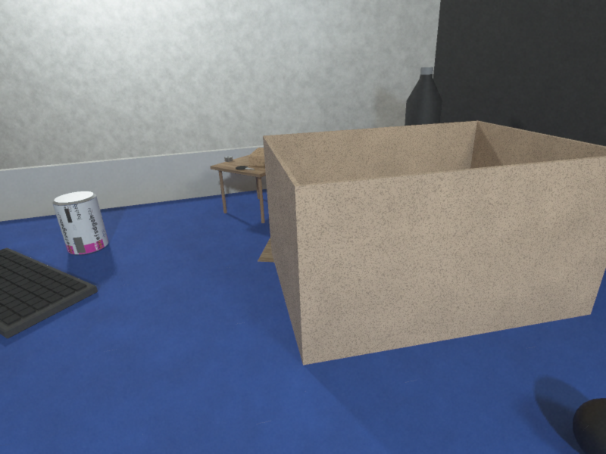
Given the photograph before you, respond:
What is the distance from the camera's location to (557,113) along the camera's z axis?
763mm

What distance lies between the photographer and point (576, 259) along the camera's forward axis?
46.6 centimetres

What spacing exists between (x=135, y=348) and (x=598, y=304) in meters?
0.64

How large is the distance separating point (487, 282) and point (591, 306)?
18.0cm

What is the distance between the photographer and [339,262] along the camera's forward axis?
39.8 centimetres

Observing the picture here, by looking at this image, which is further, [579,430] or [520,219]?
[520,219]

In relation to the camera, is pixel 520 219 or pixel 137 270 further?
pixel 137 270

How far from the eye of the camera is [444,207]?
398 mm

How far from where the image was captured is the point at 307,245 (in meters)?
0.38

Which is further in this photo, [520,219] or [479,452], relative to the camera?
[520,219]

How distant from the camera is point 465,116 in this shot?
1.02m

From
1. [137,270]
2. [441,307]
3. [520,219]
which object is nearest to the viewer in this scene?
[520,219]

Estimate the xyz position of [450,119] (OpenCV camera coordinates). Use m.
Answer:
(0.424, -0.310, 1.077)

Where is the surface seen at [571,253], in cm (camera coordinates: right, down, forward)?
(33.0, 3.3, 46.0)

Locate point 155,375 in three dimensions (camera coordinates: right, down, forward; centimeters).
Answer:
(-17.2, 17.3, 43.6)

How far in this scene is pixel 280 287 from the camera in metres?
0.60

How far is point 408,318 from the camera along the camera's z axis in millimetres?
448

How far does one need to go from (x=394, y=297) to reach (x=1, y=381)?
46.6 centimetres

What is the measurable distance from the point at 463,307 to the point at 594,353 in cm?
15.7

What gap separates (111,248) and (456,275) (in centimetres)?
64.9

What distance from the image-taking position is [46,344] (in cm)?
49.3

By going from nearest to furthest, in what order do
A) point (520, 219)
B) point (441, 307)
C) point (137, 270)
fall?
point (520, 219), point (441, 307), point (137, 270)

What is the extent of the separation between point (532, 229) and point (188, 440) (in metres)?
0.43
